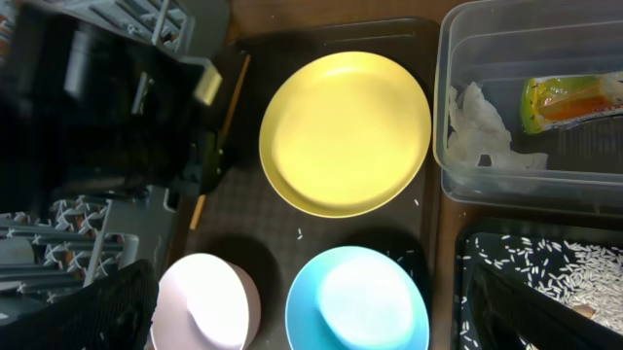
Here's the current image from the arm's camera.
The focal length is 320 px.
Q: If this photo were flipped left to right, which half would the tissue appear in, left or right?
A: left
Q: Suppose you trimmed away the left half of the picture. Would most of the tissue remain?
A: yes
